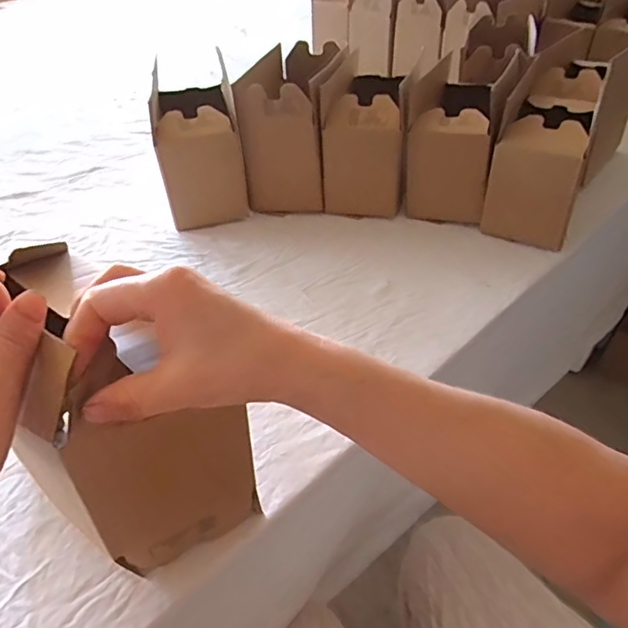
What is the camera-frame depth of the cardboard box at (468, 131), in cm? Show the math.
Edge pixels: (515, 44), (461, 224)
True size parallel to the image plane ~ 28.1 cm
Apparent size = sqrt((515 - 461)**2 + (224 - 44)**2) = 188 px
Focal length ~ 540 px
Distance = focal length * true size / apparent size = 540 * 28.1 / 188 = 80.7 cm
